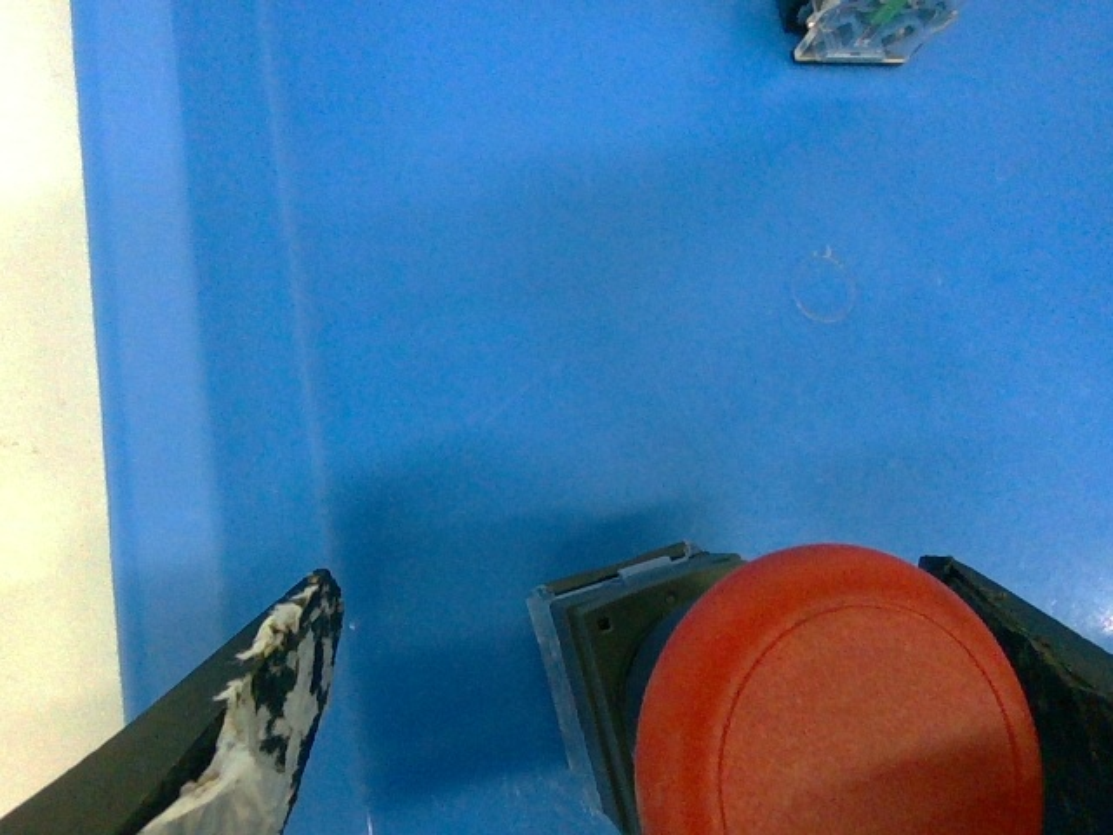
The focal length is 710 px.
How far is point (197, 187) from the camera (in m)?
0.11
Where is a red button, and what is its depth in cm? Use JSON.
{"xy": [832, 696], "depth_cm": 6.2}
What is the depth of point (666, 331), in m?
0.14
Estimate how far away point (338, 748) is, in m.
0.11
